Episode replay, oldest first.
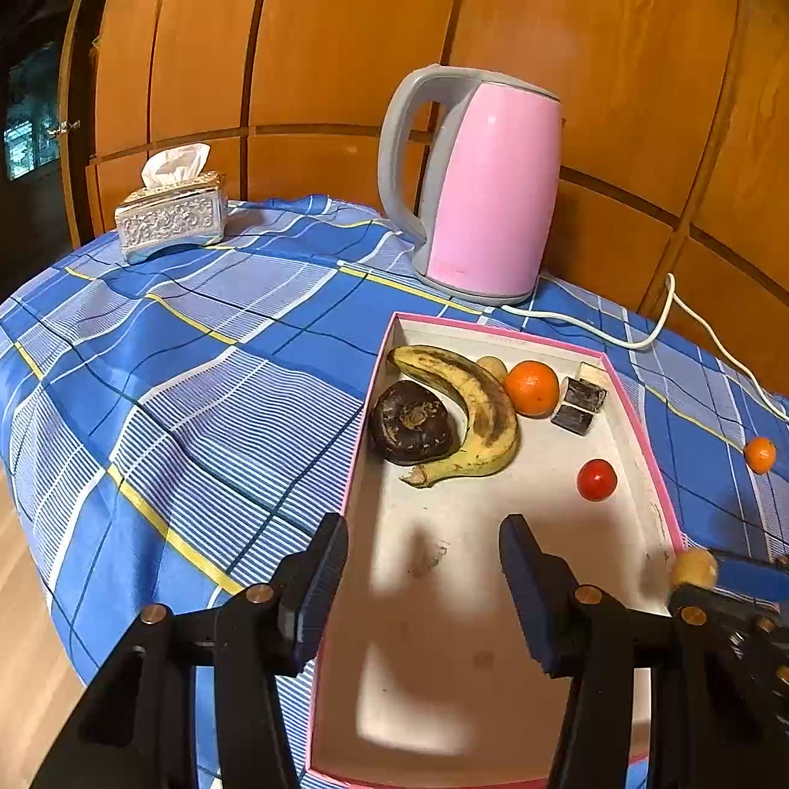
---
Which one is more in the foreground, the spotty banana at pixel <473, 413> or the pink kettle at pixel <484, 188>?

the spotty banana

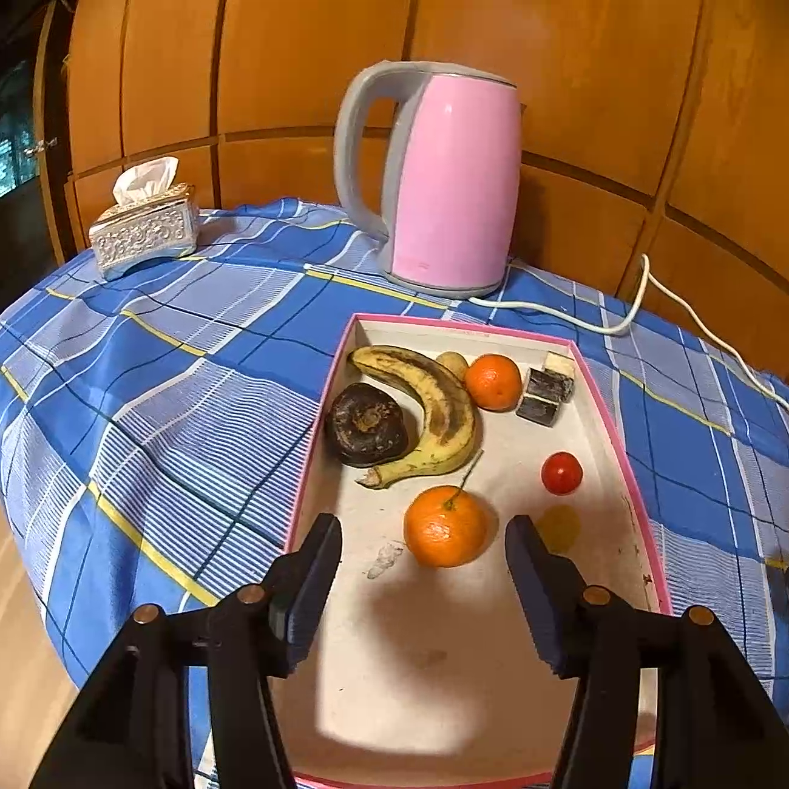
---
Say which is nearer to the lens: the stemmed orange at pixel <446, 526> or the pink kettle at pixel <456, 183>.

the stemmed orange

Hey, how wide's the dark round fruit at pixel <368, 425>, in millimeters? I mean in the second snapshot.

around 45 mm

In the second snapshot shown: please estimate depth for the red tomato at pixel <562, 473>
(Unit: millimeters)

around 209 mm

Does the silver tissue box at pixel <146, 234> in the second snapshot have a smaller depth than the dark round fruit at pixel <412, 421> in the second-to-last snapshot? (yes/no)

no

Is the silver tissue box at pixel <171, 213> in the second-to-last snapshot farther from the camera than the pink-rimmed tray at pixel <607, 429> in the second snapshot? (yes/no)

yes

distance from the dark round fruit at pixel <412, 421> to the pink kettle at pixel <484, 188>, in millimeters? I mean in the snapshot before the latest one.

around 235 mm

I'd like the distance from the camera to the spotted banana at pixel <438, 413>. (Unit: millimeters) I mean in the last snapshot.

around 226 mm

